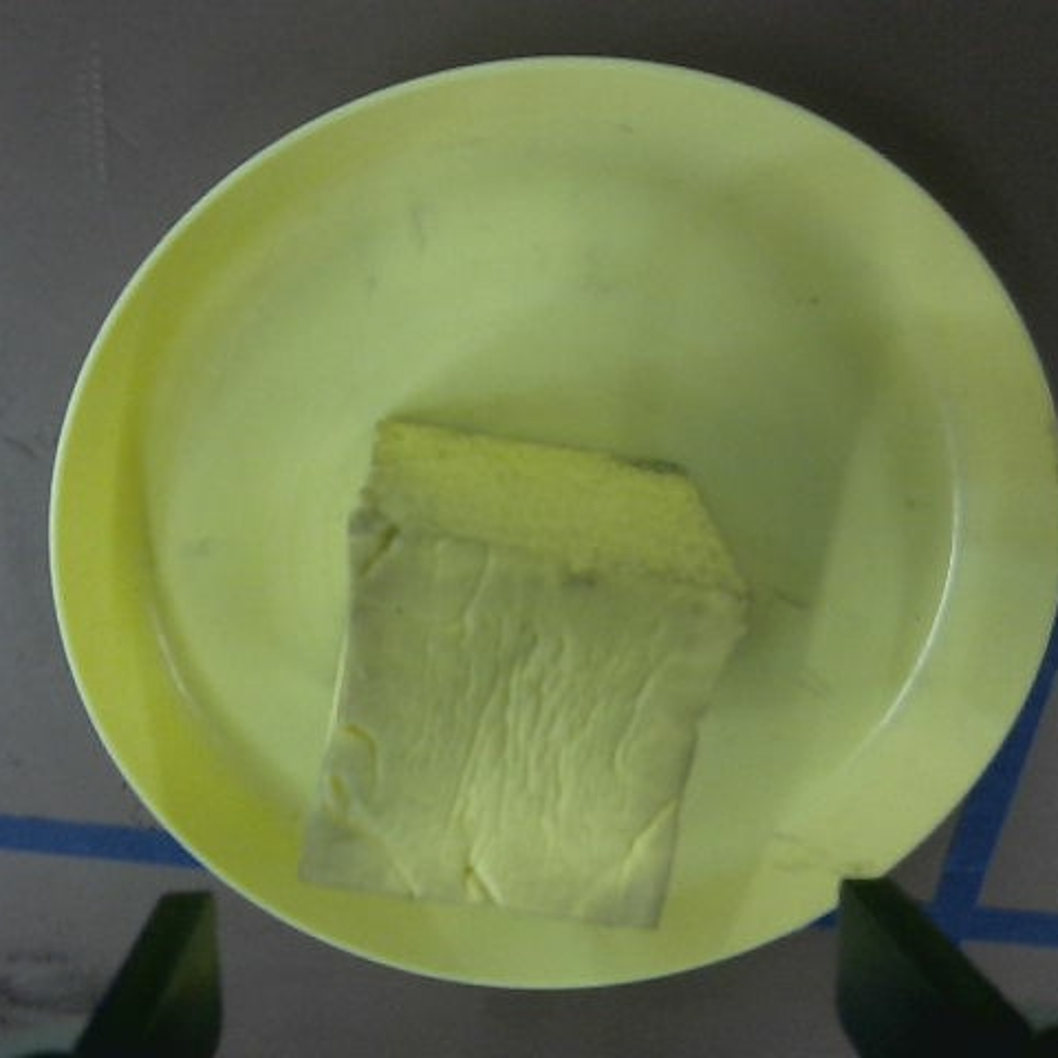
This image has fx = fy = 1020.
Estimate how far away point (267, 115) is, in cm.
17.8
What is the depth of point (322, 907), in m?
0.218
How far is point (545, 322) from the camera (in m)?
0.187
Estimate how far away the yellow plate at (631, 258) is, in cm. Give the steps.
Real span: about 18.2 cm
Edges: (557, 58), (557, 984)
Apparent span = 984 - 58 = 926 px
Depth = focal length * real span / apparent span = 1020 * 18.2 / 926 = 20.0 cm
